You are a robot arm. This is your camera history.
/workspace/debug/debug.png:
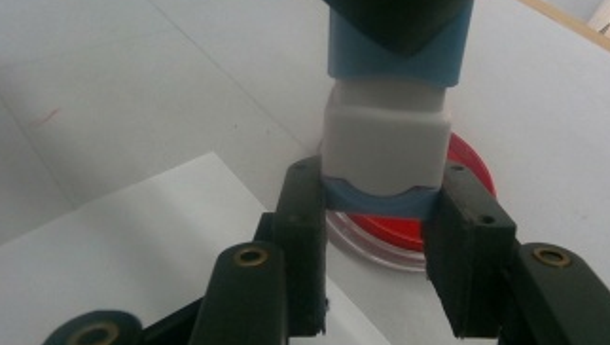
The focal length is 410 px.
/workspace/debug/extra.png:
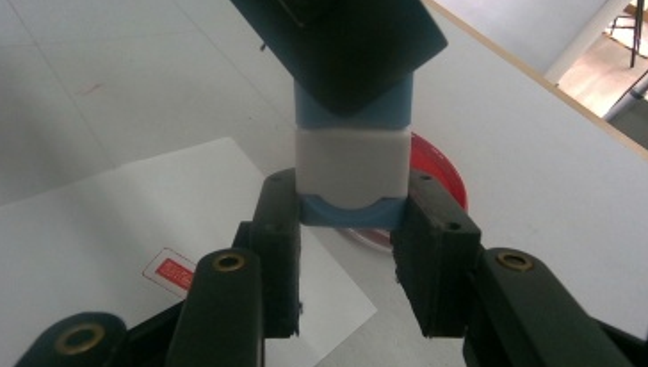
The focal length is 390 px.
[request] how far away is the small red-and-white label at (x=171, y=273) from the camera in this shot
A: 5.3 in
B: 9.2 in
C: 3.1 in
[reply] A
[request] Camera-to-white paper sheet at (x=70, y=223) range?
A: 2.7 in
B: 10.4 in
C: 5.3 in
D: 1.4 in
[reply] C
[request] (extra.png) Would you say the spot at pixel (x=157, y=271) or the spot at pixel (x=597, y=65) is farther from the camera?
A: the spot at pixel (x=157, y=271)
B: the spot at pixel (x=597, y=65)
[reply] B
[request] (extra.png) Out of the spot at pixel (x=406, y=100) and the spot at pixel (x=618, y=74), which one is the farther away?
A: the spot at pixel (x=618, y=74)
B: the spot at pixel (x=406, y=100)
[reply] A
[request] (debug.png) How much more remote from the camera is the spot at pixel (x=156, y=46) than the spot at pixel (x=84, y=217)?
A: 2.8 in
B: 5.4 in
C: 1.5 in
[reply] A
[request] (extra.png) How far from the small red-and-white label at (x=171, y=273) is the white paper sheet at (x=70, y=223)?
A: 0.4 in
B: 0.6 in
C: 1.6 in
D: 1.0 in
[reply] C
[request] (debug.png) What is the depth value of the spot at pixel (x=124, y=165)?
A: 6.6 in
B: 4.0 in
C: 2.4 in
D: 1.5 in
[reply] A
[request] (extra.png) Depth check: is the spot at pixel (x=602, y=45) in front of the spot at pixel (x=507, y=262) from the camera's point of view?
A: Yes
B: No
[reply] B
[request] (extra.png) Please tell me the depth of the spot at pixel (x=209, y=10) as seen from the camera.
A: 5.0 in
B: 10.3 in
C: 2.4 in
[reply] B
